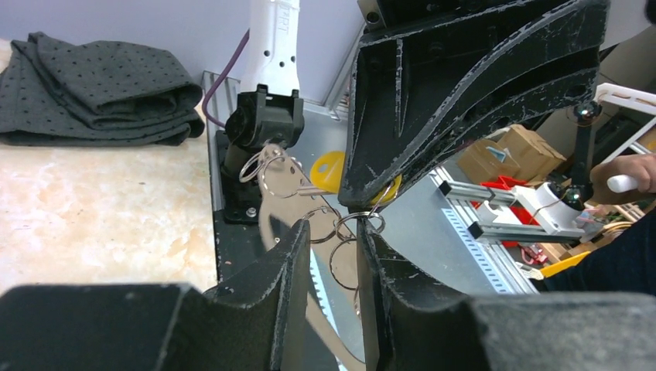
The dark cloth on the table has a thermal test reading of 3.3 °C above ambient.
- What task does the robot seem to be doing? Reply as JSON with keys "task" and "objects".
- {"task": "handling small metal rings between grippers", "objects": ["metal rings", "yellow piece"]}
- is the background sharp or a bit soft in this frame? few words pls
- A bit soft, somewhat grainy
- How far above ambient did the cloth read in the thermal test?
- The cloth read 3.3 °C above ambient.
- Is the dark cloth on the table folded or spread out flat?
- The dark cloth is folded up.
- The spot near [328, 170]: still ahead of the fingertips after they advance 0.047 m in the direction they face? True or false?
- false
